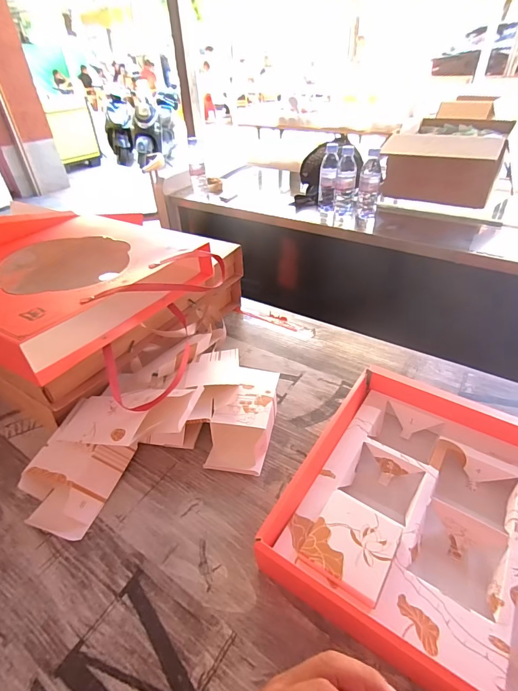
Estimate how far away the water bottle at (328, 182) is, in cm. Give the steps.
Opposite edges: (332, 142), (324, 213)
Actual size ≈ 21.9 cm
Size in pixels = √((332 - 324)² + (213 - 142)²) = 71 px
Focal length ≈ 370 px
Depth = focal length · actual size / size in pixels = 370 · 21.9 / 71 = 114.1 cm
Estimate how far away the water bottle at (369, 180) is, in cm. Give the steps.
Opposite edges: (375, 149), (364, 219)
Actual size ≈ 20.2 cm
Size in pixels = √((375 - 364)² + (219 - 149)²) = 71 px
Depth = focal length · actual size / size in pixels = 370 · 20.2 / 71 = 105.3 cm
